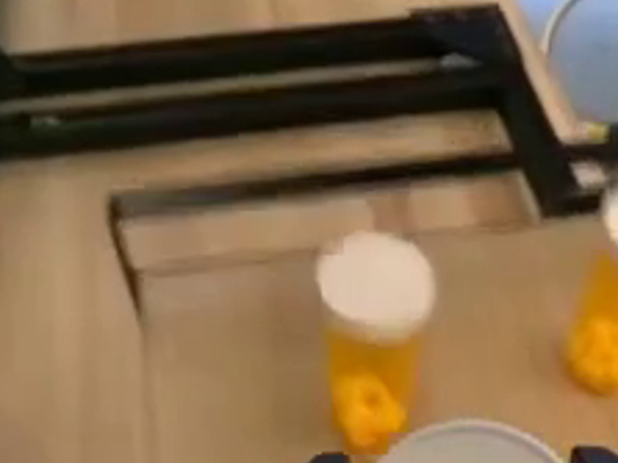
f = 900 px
- What's the z-distance of the surface at <491, 411> from the camera? Reply in plain English.
- The surface at <491, 411> has a depth from the camera of 24.4 cm.
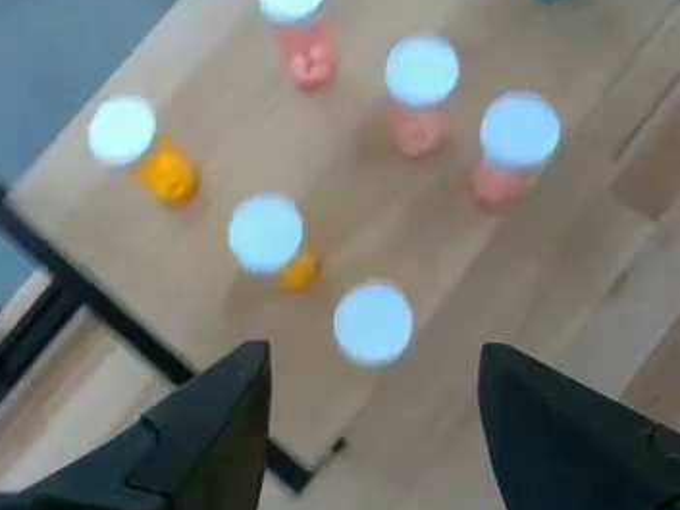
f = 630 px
- What's the z-distance of the surface at <542, 476> from the camera? Reply in plain English.
- The surface at <542, 476> has a depth from the camera of 8.3 cm.
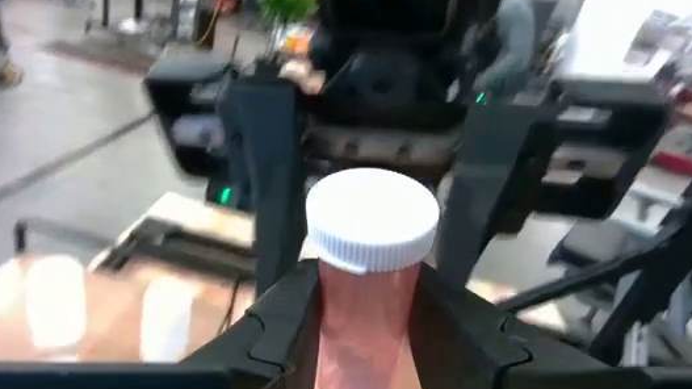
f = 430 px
- What's the z-distance of the surface at <175, 330> from the camera? Reply in plain English.
- The surface at <175, 330> has a depth from the camera of 30.2 cm.
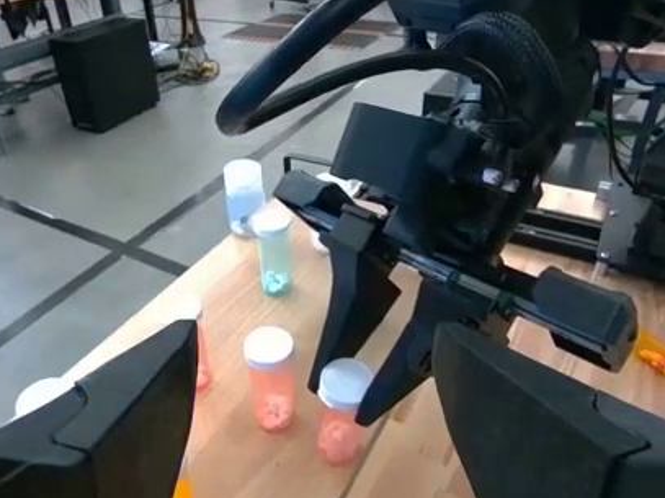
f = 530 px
- What's the z-distance of the surface at <347, 4> from the camera? Reply in plain English.
- The surface at <347, 4> has a depth from the camera of 14.9 cm.
